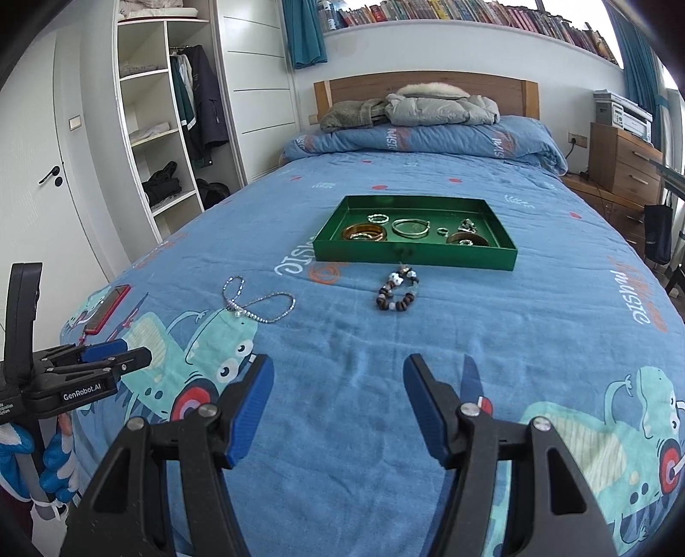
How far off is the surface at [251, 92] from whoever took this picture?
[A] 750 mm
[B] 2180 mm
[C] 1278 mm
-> [C] 1278 mm
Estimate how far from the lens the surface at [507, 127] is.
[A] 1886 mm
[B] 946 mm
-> [B] 946 mm
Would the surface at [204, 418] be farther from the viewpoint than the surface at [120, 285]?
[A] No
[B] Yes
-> [A] No
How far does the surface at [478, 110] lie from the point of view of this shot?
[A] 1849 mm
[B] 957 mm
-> [B] 957 mm
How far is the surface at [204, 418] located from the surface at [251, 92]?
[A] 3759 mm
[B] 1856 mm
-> [B] 1856 mm
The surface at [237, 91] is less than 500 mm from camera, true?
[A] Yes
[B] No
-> [B] No
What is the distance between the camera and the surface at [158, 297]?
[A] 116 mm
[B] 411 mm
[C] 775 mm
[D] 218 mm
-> [B] 411 mm
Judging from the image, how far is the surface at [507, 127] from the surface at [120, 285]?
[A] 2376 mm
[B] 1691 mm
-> [B] 1691 mm
